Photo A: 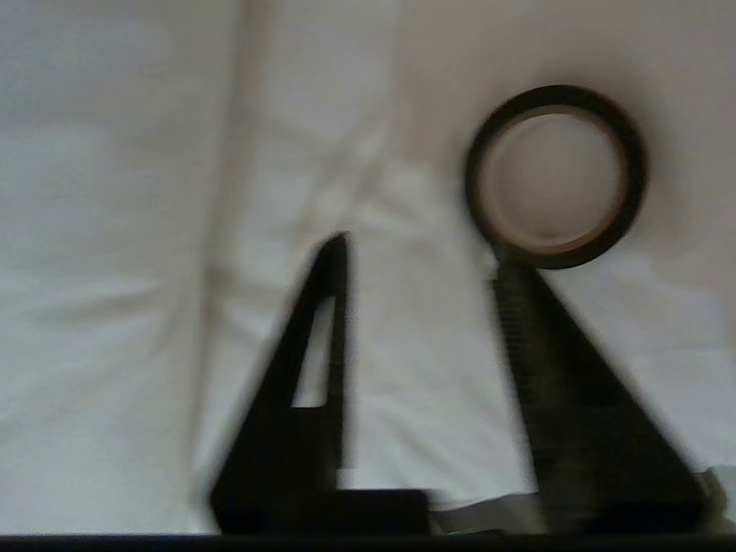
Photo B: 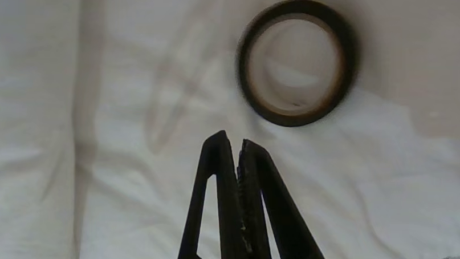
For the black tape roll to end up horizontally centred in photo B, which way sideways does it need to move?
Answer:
left
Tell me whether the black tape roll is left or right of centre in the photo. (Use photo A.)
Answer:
right
